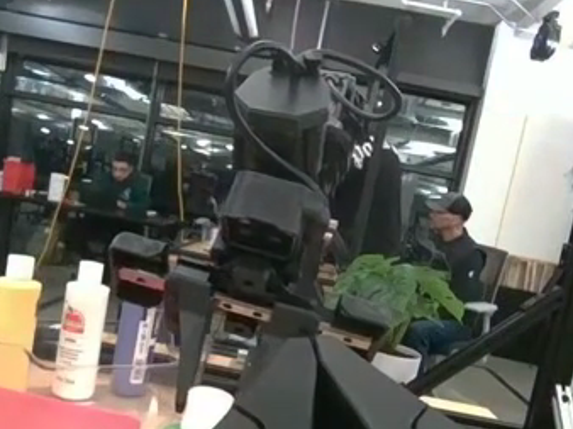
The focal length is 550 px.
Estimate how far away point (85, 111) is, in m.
4.368
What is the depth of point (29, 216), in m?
4.135
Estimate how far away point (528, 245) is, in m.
3.922
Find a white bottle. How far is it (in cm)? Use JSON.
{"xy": [85, 292], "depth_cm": 64.6}
